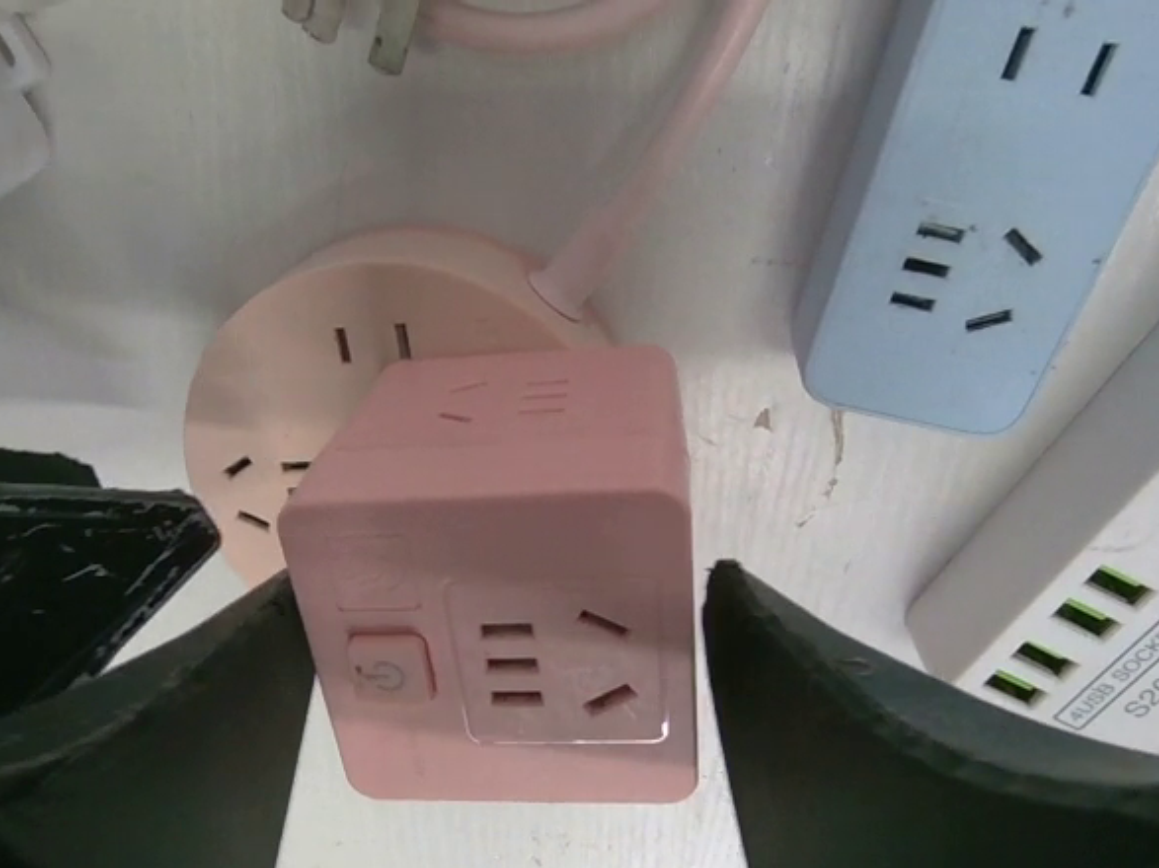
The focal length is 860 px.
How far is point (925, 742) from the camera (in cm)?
7.5
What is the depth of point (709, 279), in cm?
18.3
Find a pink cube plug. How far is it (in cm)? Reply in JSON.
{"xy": [510, 474], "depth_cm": 11.8}
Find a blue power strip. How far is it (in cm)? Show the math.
Pixel: (964, 198)
Edge pixels: (865, 116), (1112, 244)
Size in the image = √((1112 - 865)² + (244 - 116)²) = 278 px
Physical size ≈ 4.7 cm
Depth = focal length · physical size / size in the image = 860 · 4.7 / 278 = 14.5 cm
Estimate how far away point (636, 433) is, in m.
0.124
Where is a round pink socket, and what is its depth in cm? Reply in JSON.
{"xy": [273, 375], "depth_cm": 17.8}
